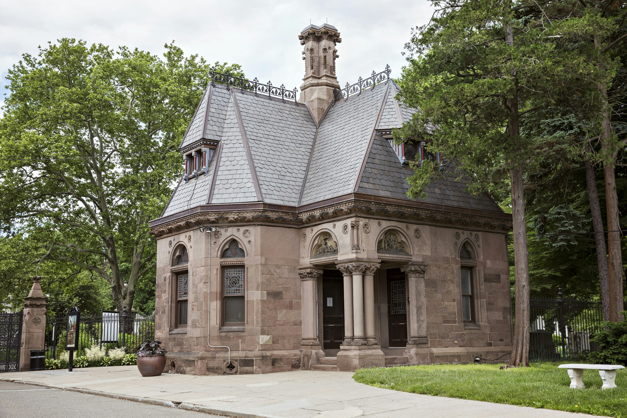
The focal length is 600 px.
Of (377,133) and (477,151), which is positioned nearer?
(477,151)

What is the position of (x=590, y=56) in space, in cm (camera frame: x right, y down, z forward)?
(770, -424, 1658)

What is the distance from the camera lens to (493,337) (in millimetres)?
21047

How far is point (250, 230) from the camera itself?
19.5 metres

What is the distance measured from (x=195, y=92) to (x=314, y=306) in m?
18.2

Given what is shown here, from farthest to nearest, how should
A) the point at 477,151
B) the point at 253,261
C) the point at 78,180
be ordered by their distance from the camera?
the point at 78,180
the point at 253,261
the point at 477,151

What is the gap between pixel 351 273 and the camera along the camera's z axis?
18.5 meters

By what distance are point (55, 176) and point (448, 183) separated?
69.1 feet

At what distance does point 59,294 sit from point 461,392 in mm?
42797

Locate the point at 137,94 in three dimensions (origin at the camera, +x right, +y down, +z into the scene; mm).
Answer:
(-9667, -6323, 32844)

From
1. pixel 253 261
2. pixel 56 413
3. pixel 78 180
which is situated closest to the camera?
pixel 56 413

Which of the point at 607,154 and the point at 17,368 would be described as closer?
the point at 607,154

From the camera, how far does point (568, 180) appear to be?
23234mm

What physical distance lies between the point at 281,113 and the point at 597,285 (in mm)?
15651

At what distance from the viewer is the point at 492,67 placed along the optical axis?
16.0 m

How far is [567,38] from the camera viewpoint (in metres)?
16.7

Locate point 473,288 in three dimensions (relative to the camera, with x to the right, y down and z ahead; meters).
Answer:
(5.72, 2.86, 21.33)

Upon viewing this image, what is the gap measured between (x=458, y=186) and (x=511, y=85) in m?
6.80

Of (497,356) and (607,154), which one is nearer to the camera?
(607,154)

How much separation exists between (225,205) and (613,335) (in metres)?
12.6

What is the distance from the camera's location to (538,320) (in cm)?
2453

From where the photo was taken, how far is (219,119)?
2238 centimetres

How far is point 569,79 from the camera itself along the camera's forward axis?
52.4ft
